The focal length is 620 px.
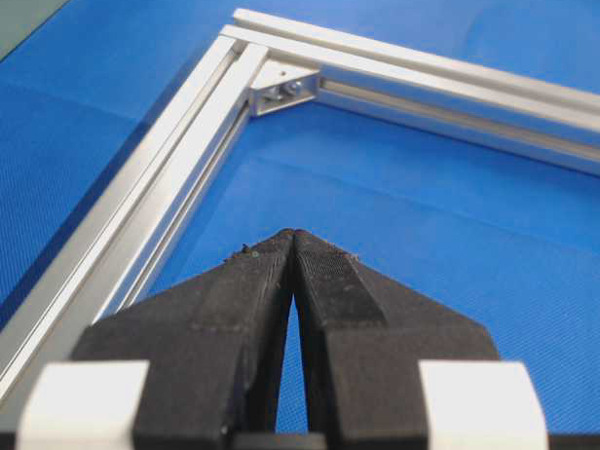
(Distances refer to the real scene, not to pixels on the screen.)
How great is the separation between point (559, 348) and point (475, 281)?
0.042m

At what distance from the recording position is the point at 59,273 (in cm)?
22.6

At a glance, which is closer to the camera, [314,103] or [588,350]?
[588,350]

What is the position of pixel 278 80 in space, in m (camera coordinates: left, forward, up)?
(0.011, 0.314, 0.073)

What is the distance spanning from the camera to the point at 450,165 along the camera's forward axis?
1.038 ft

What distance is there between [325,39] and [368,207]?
10.1 cm

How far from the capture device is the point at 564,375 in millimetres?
247

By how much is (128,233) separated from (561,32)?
31.7 cm

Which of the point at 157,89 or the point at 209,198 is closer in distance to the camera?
the point at 209,198

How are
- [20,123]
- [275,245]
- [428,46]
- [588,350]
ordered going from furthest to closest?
[428,46] > [20,123] > [588,350] > [275,245]

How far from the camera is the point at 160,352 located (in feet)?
0.234

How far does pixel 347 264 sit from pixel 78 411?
6.3 cm

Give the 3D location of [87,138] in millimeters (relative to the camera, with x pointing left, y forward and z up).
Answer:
(106, 307, 43)

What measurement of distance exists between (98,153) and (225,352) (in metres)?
0.252

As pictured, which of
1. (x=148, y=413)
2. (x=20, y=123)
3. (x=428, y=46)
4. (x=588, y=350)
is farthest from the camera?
(x=428, y=46)

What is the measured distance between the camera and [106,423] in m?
0.062

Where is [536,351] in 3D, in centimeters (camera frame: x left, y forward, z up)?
(-9.6, 25.3, -5.1)

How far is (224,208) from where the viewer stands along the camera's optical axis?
0.934 ft

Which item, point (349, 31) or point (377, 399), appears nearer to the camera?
point (377, 399)

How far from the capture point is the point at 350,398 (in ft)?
0.213

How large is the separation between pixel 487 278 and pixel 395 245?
1.65 inches

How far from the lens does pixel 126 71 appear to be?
343 mm

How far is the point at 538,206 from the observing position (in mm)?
306
